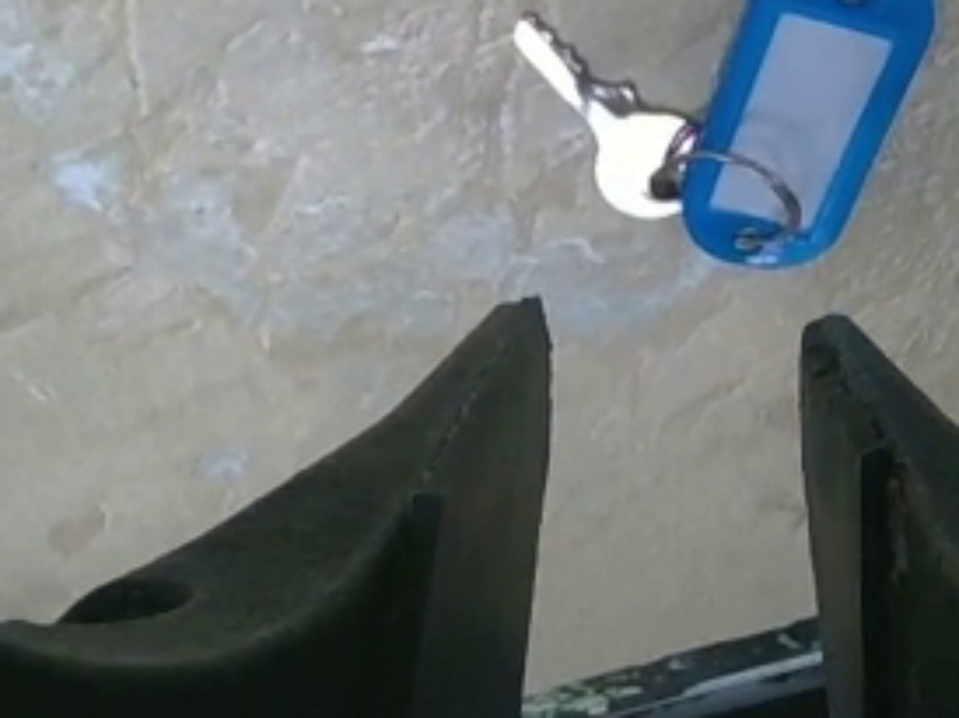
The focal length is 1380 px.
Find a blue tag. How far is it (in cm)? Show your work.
Position in the image: (838, 29)
Edges: (726, 66), (888, 131)
Apparent size = √((888 − 726)² + (131 − 66)²) = 175 px
Physical size ≈ 2.2 cm
Depth = focal length × physical size ÷ apparent size = 1380 × 2.2 ÷ 175 = 17.3 cm
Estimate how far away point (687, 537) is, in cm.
22.0
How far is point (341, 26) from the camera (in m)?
0.17
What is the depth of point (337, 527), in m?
0.09
